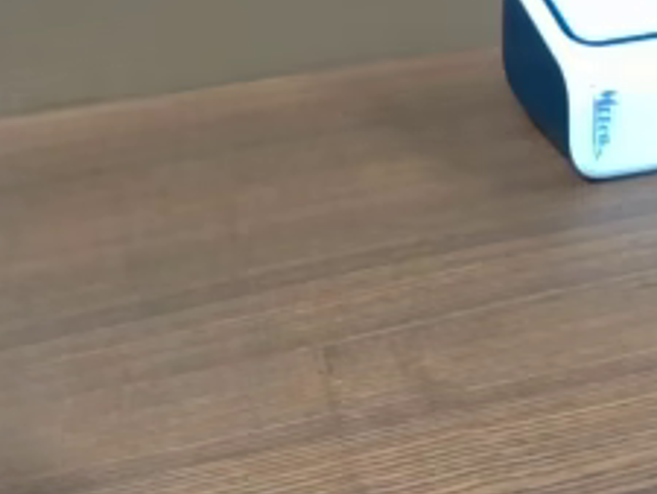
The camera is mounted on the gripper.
### Depth check: which is nearer the camera, the surface at (456, 334) or the surface at (372, 62)?
surface at (456, 334)

### quick q: the surface at (4, 165) farther from cam than the surface at (649, 86)?
Yes

### If you measured straight from the surface at (456, 334) to the surface at (649, 86) with a ruler, what would you get, in centimeters?
16.9

